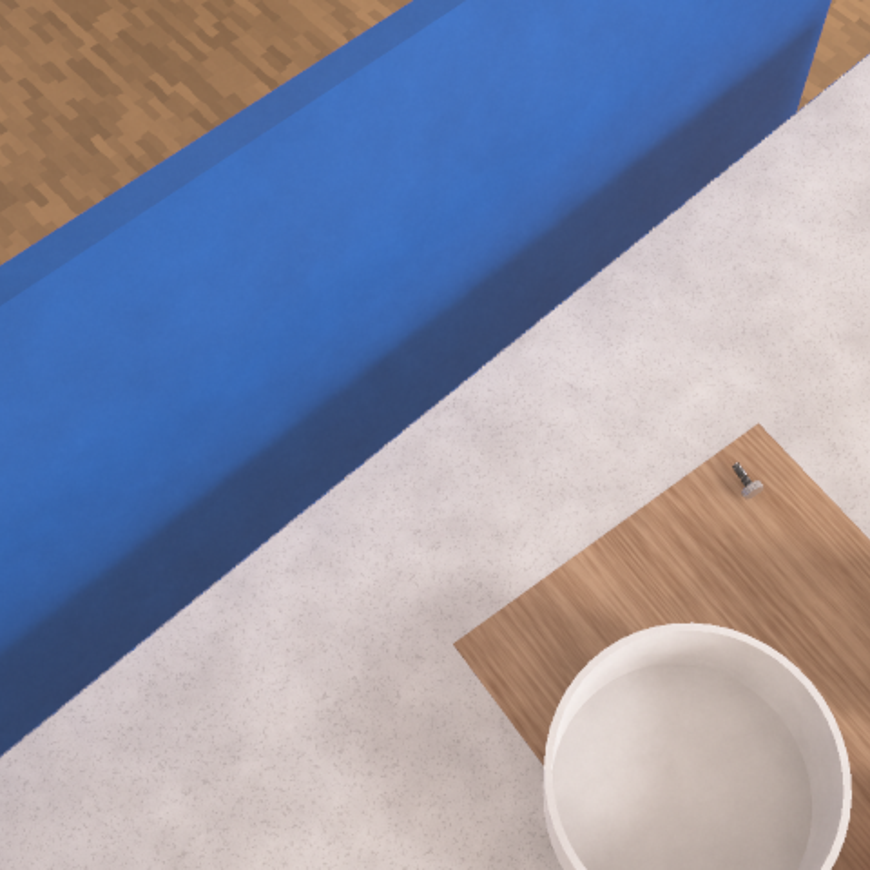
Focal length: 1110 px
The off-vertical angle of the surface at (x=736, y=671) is 2 degrees.
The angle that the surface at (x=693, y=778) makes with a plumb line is 90 degrees.
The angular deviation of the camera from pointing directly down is 27 degrees.
